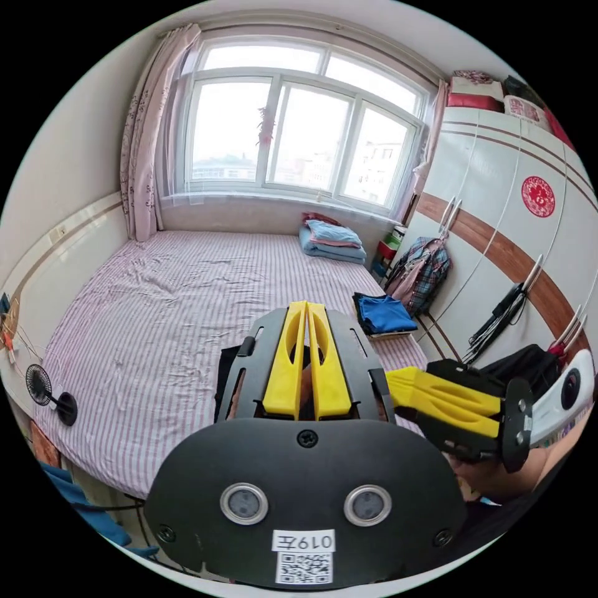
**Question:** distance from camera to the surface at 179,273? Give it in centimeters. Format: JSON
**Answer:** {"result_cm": 105.3}

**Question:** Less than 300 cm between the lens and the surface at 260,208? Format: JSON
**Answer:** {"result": true}

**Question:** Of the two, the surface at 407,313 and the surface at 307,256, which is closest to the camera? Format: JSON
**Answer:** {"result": "surface at 407,313"}

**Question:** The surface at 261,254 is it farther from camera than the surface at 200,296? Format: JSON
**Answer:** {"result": true}

